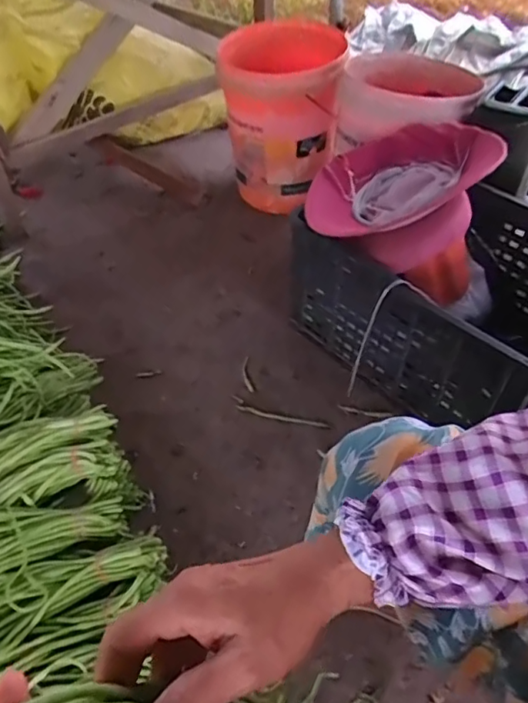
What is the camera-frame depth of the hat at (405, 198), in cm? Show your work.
Edges: (469, 125), (394, 272)
Actual size across the line of sight ≈ 29.3 cm
Size in the image = √((469 - 394)² + (272 - 125)²) = 165 px
Focal length ≈ 530 px
Depth = focal length × actual size / size in the image = 530 × 29.3 / 165 = 94.1 cm
